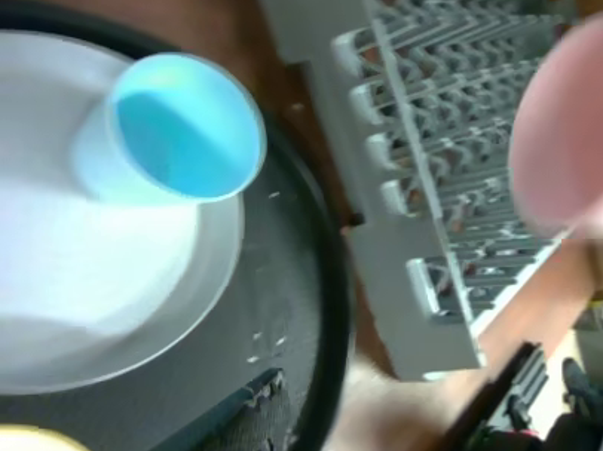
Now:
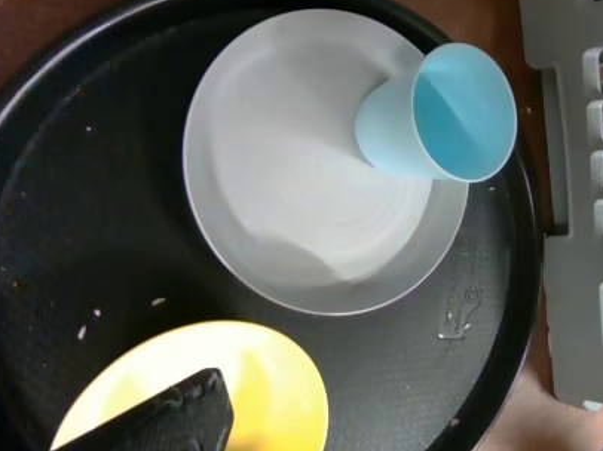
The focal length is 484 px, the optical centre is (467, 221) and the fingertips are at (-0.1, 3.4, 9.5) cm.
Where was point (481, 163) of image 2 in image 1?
[232, 177]
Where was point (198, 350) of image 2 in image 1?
out of view
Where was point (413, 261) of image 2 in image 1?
[195, 293]
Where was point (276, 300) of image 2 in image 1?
[17, 387]
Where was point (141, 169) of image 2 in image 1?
out of view
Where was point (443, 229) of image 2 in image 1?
[221, 251]
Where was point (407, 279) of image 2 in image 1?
[191, 314]
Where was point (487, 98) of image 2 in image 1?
[216, 107]
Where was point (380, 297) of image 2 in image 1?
[161, 342]
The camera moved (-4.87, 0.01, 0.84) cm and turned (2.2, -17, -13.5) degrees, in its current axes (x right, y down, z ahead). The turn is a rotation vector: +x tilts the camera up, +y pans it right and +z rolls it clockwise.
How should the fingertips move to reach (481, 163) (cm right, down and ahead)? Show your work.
Same point in image 1: (232, 177)
Lens distortion: small
Without the rotation = (232, 177) rotated by (-2.2, 17, 13.5) degrees = (403, 166)
Shift in x = 403 - 481 = -78 px
Pixels from centre = 403 - 467 = -64 px
Depth = (focal length * move right - pixels from centre * move ahead) / shift = (484 * (-4.87) - (-64) * 0.84) / (-78) = (-2357.08 - (-53.76)) / (-78) = -2303.32 / (-78) = 29.5 cm
Right of the camera = (x - centre x) * depth / focal length = (481 - 467) * 29.5 / 484 = 0.9 cm
Down from the camera = (y - centre y) * depth / focal length = (163 - 221) * 29.5 / 484 = -3.5 cm
Offset = (right, down, depth) - fingertips = (0.9, -3.5, 29.5) - (-0.1, 3.4, 9.5) = (1.0, -6.9, 20.0) cm
Would the fingertips close on that exact spot? no
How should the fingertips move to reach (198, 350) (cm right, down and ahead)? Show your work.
Same point in image 1: out of view, so can't triangulate
Depth by eye ≈ 25.6 cm
Right of the camera ≈ -14.4 cm
Down from the camera ≈ 6.9 cm
Offset = (right, down, depth) - fingertips = (-14.4, 6.9, 25.6) - (-0.1, 3.4, 9.5) = (-14.3, 3.5, 16.1) cm
Would the fingertips close on that exact spot? no
